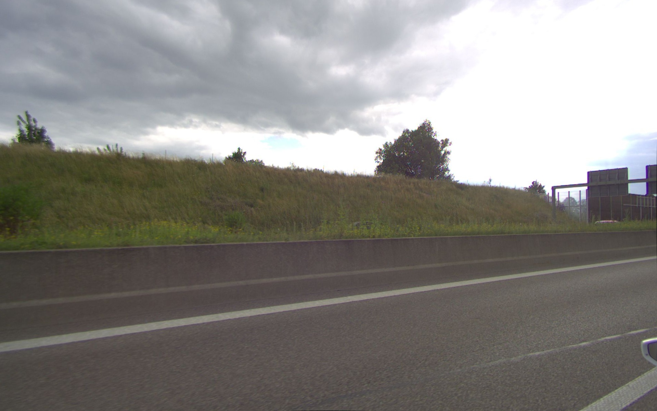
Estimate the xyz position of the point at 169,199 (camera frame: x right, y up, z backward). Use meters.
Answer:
(-16.10, 0.80, -33.63)

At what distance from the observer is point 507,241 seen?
9446 mm

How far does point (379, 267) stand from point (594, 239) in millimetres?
9771

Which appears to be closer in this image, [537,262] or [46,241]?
[46,241]

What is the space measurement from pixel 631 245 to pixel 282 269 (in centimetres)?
1484

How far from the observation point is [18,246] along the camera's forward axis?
4.56m

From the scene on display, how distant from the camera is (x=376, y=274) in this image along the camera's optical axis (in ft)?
22.6

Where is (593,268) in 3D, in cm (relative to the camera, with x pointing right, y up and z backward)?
(704, -155, -904)

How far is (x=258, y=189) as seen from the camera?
134ft

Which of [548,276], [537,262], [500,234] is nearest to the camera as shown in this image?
[548,276]

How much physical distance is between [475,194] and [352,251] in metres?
60.7

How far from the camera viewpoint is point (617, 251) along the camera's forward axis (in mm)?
12698

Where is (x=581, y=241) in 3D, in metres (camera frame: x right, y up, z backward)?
(8.62, -1.09, -11.57)

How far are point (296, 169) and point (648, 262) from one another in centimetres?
4193

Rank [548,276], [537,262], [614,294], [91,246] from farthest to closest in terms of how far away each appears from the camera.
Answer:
[537,262] > [548,276] > [614,294] > [91,246]

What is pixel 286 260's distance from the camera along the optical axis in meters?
6.01

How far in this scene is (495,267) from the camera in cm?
887

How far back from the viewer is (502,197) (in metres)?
64.5

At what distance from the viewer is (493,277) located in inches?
302

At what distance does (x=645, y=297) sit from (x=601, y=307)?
4.94 ft

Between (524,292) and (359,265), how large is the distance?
3093 millimetres

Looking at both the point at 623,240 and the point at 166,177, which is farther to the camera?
the point at 166,177

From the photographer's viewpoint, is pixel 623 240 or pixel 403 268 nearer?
pixel 403 268
